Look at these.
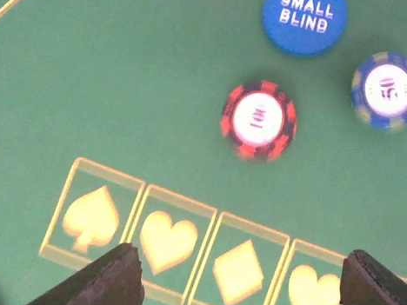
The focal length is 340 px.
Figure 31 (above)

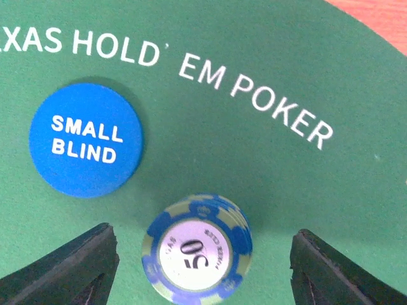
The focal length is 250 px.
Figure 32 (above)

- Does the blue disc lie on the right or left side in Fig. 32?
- Left.
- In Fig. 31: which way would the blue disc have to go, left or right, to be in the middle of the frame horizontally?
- Left.
